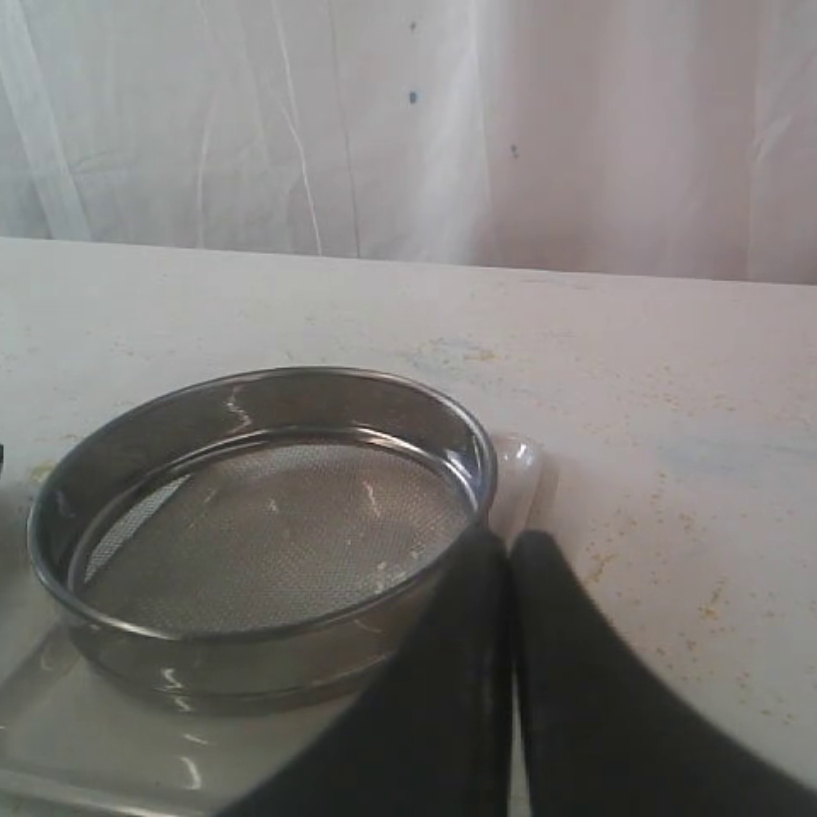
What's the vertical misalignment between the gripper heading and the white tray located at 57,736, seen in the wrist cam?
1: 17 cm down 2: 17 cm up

1

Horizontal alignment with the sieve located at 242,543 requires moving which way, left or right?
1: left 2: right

1

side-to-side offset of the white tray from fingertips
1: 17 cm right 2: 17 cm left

2

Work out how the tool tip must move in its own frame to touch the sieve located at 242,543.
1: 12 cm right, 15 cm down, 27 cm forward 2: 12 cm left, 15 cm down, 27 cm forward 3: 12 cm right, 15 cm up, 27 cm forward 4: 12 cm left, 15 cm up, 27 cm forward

2

